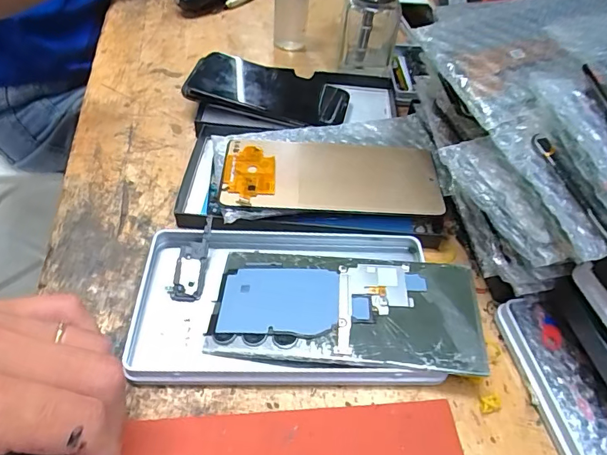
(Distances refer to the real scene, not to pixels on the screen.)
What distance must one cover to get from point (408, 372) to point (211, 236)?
0.152 m

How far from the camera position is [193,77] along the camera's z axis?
1.299ft

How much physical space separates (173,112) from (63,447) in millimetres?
308

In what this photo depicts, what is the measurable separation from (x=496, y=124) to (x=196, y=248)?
197mm

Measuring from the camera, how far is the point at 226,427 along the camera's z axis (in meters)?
0.229

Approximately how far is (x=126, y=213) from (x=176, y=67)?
0.206 meters

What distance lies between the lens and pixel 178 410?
239 mm

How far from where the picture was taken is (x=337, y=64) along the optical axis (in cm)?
44.9

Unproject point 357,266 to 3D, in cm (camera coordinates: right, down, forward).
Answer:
(3.5, 2.5, 29.1)

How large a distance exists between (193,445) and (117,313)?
0.096 metres

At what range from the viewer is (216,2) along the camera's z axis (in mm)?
547

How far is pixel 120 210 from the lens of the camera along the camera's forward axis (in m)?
0.330

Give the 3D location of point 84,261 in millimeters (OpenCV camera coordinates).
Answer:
(-147, 23, 298)

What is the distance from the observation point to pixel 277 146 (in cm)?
34.4

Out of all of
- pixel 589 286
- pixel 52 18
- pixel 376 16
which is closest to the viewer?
pixel 589 286

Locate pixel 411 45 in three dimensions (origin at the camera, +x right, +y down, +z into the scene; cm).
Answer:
(11.7, -19.8, 48.2)

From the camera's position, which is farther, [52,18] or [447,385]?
[52,18]

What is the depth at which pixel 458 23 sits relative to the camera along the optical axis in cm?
28.4

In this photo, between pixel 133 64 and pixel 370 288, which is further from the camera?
pixel 133 64

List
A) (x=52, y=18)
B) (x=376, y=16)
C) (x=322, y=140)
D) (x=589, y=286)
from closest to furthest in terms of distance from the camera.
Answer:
(x=589, y=286) < (x=322, y=140) < (x=376, y=16) < (x=52, y=18)

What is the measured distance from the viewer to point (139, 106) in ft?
1.361

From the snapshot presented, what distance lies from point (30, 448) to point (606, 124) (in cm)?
26.9
